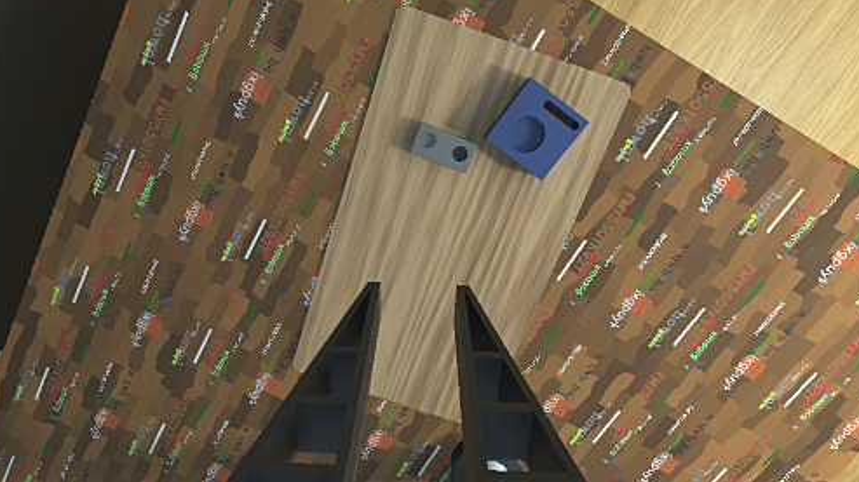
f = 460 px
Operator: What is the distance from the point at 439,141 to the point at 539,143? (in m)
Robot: 0.10
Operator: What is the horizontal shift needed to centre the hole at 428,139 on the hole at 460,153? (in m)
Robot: 0.03
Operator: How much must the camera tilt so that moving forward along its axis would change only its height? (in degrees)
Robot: 19
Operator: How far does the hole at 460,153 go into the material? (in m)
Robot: 0.01
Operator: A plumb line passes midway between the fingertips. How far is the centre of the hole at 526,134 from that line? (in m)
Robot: 0.09
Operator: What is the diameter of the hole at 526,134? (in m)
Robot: 0.04
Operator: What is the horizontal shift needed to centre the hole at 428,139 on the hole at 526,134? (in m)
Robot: 0.09
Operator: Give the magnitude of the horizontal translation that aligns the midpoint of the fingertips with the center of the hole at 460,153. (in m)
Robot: 0.02
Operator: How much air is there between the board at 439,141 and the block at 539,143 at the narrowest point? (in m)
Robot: 0.01
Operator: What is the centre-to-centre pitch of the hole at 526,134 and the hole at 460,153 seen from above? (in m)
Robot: 0.07
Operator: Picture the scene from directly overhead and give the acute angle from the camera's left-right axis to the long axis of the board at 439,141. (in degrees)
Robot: 21
